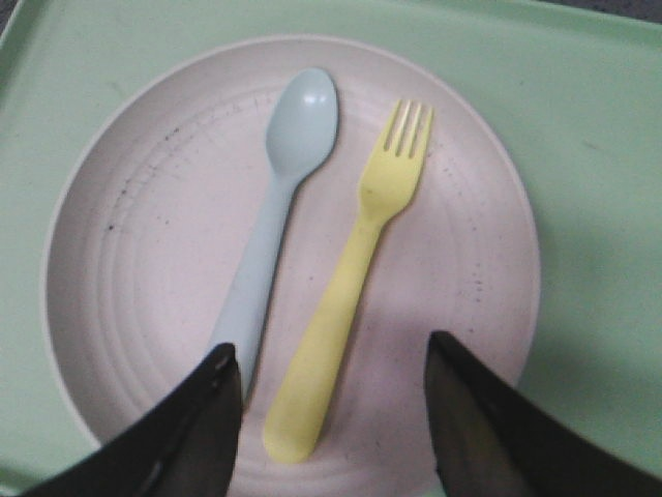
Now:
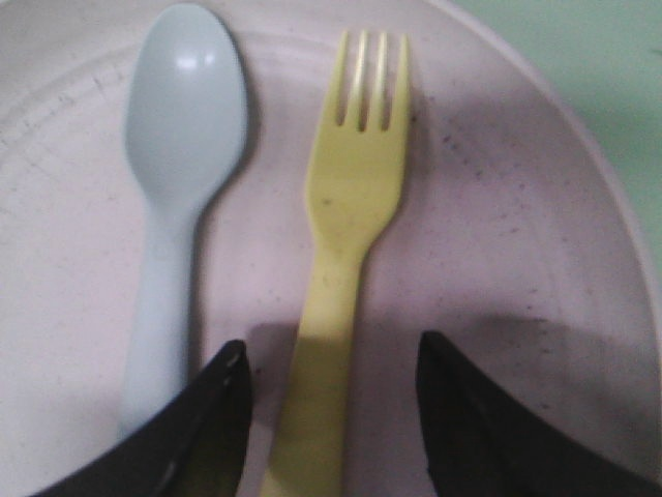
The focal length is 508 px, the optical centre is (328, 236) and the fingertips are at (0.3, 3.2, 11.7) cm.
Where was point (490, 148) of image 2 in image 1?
[469, 179]
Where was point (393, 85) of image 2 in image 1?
[420, 133]
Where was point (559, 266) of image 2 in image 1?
[494, 252]
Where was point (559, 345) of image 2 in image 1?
[485, 297]
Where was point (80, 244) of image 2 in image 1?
[226, 189]
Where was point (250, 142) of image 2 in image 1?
[333, 150]
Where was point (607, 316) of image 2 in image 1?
[512, 282]
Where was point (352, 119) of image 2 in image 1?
[393, 148]
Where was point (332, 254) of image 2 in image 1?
[367, 218]
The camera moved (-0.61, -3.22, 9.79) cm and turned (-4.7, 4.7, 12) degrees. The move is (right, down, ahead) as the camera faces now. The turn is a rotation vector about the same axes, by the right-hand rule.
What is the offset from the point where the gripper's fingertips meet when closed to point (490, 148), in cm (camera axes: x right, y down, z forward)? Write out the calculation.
In image 1: (469, 179)
Lens distortion: small
Corrected for the turn = (469, 179) rotated by (4.7, -4.7, -12) degrees = (408, 114)
Shift in x = 408 - 490 = -82 px
Pixels from centre = 408 - 328 = 80 px
Depth = (focal length · move right - pixels from centre · move ahead) / shift = (508 · (-0.61) - 80 · 9.79) / (-82) = (-309.88 - 783.2) / (-82) = -1093.08 / (-82) = 13.3 cm
Right of the camera = (x - centre x) · depth / focal length = (490 - 328) · 13.3 / 508 = 4.2 cm
Down from the camera = (y - centre y) · depth / focal length = (148 - 236) · 13.3 / 508 = -2.3 cm
From the fingertips = (right, down, depth) - fingertips = (4.2, -2.3, 13.3) - (0.3, 3.2, 11.7) = (3.9, -5.5, 1.6) cm
Between the fingers? no
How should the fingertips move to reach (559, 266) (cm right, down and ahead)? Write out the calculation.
In image 1: (494, 252)
Lens distortion: small
Corrected for the turn = (494, 252) rotated by (4.7, -4.7, -12) degrees = (445, 181)
Shift in x = 445 - 559 = -114 px
Pixels from centre = 445 - 328 = 117 px
Depth = (focal length · move right - pixels from centre · move ahead) / shift = (508 · (-0.61) - 117 · 9.79) / (-114) = (-309.88 - 1145.43) / (-114) = -1455.31 / (-114) = 12.8 cm
Right of the camera = (x - centre x) · depth / focal length = (559 - 328) · 12.8 / 508 = 5.8 cm
Down from the camera = (y - centre y) · depth / focal length = (266 - 236) · 12.8 / 508 = 0.8 cm
From the fingertips = (right, down, depth) - fingertips = (5.8, 0.8, 12.8) - (0.3, 3.2, 11.7) = (5.5, -2.4, 1.1) cm
Between the fingers? no
